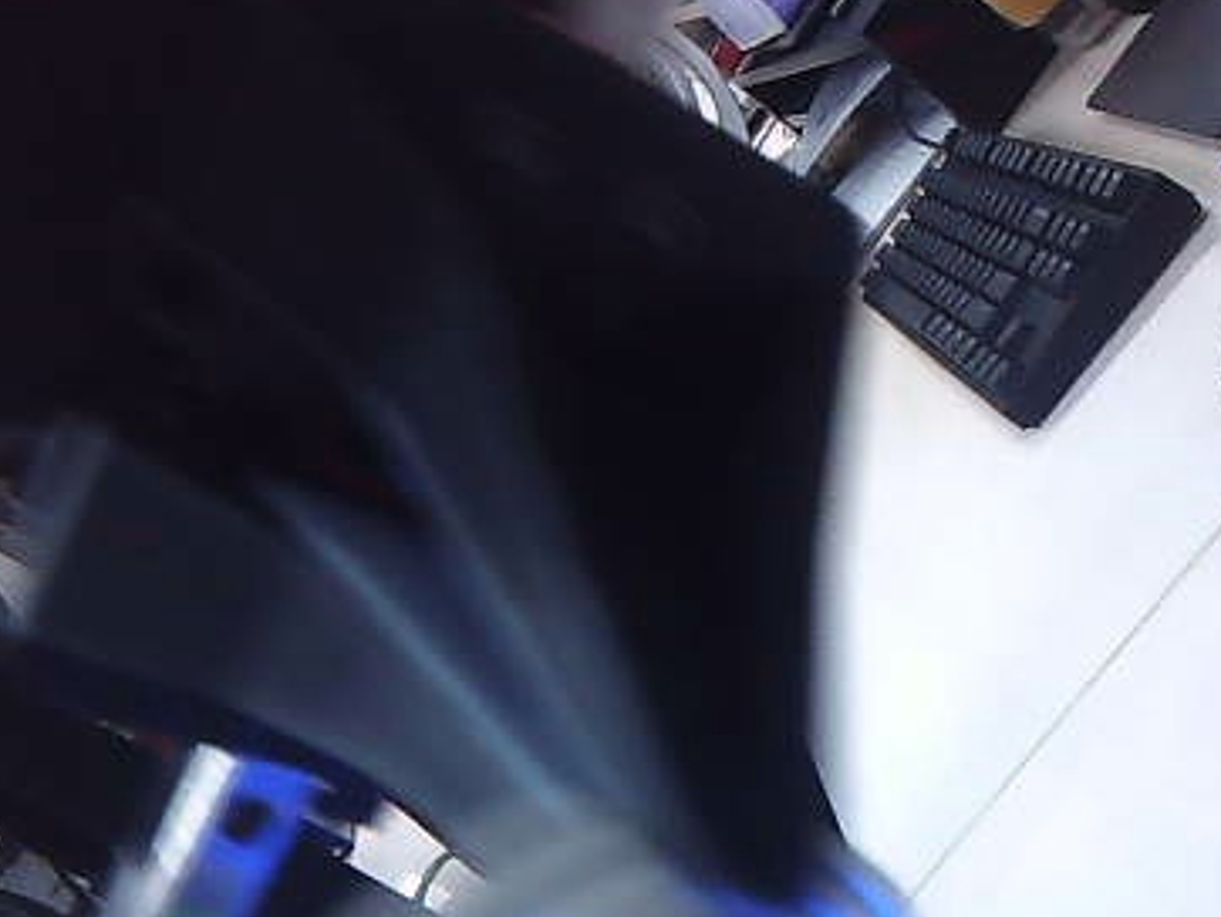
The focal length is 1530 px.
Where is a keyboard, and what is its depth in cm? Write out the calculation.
Position in the image: (1030, 257)
Endpoints: (933, 358), (1090, 160)
Span in pixels = sqrt((1090 - 933)**2 + (358 - 160)**2) = 253 px
Physical span ~ 13.8 cm
Distance from the camera = focal length * physical span / span in pixels = 1530 * 13.8 / 253 = 83.5 cm
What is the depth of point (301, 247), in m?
0.128
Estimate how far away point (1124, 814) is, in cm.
54.0
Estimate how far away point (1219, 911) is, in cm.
47.3
